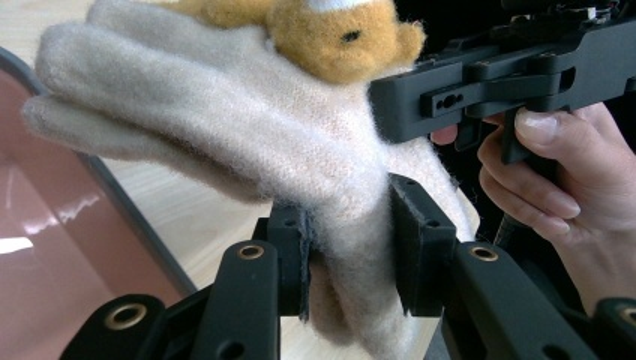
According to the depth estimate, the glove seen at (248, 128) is 4.0 inches from the camera.
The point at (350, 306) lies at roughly 3.5 inches from the camera.
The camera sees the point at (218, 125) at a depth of 3.9 inches.
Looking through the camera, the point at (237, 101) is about 4.1 inches away.
